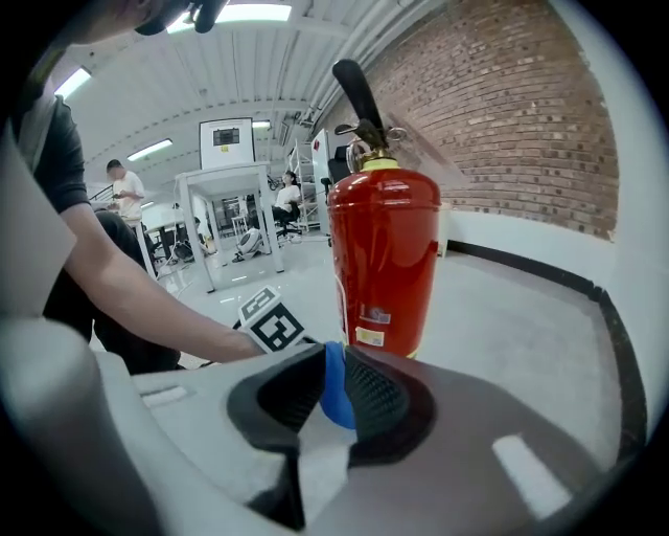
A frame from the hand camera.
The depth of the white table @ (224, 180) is 83 cm.
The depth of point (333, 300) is 72 cm.
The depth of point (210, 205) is 127 cm.
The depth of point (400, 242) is 13 cm.
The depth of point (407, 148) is 136 cm.
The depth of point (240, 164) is 79 cm.
